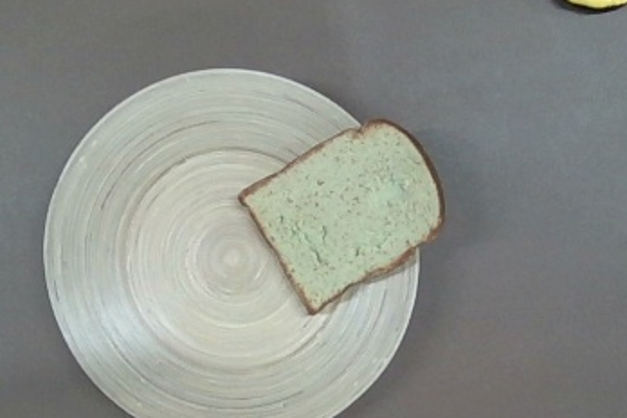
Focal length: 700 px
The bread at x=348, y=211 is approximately 138 millimeters in width.
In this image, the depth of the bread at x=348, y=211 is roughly 538 millimeters.
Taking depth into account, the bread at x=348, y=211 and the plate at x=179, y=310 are 169 millimeters apart.
